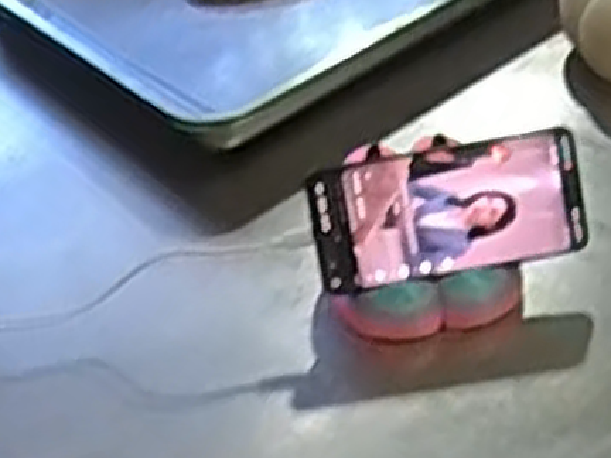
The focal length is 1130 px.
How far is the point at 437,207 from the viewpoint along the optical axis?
2.192 feet

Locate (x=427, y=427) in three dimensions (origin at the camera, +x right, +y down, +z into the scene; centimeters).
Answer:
(6.7, 10.8, 61.8)

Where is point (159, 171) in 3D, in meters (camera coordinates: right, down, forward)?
(-0.107, -0.042, 0.834)

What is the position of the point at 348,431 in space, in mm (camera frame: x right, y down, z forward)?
(24, 111, 624)

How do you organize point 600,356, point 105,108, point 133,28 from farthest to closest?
point 133,28 → point 105,108 → point 600,356

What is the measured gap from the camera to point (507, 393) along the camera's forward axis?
63.9cm

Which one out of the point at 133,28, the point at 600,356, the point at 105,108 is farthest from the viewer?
the point at 133,28

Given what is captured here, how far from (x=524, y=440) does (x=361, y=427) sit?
0.088m

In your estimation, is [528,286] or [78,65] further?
[78,65]

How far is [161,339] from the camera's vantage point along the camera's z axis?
2.315ft

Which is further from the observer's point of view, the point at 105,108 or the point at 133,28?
the point at 133,28

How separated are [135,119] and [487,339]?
32.7cm

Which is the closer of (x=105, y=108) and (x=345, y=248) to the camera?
(x=345, y=248)

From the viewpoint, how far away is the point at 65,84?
88.7cm

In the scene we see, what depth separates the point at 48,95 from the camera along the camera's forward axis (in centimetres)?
88.8

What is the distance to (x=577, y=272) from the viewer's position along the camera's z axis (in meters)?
0.696

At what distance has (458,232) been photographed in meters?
0.671

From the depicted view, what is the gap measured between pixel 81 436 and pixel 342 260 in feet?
0.587

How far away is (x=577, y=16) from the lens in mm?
848

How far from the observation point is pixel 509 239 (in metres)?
0.674

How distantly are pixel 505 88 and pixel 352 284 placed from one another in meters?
0.264

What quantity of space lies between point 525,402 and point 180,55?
46.3cm

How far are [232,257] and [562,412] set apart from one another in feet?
0.745
